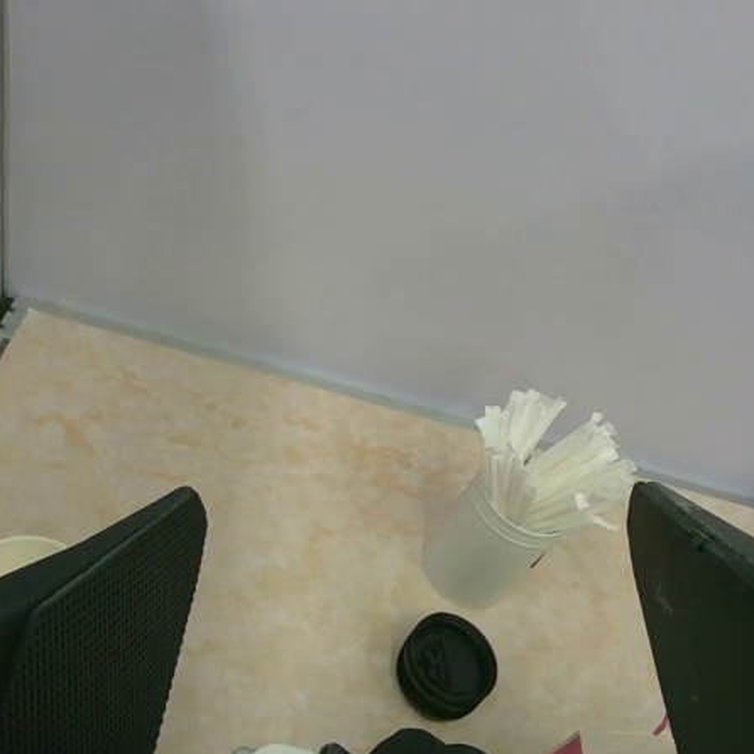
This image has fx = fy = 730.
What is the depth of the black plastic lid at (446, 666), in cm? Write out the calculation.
Actual size ≈ 9.6 cm
Edges: (410, 702), (480, 633)
Size in the image = √((480 - 410)² + (702 - 633)²) = 98 px
Distance = focal length · actual size / size in the image = 730 · 9.6 / 98 = 71.5 cm
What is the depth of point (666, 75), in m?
0.679
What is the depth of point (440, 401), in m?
0.990
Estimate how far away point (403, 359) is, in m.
0.939
